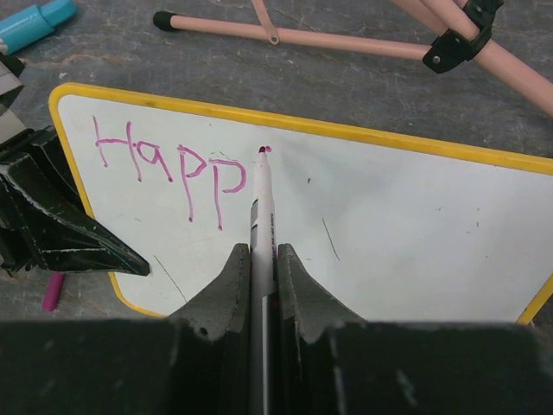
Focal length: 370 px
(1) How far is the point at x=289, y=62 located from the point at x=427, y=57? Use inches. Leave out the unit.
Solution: 5.8
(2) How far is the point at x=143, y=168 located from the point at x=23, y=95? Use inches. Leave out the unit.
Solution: 12.5
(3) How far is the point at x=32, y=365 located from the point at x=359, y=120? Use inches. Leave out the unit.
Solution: 14.8
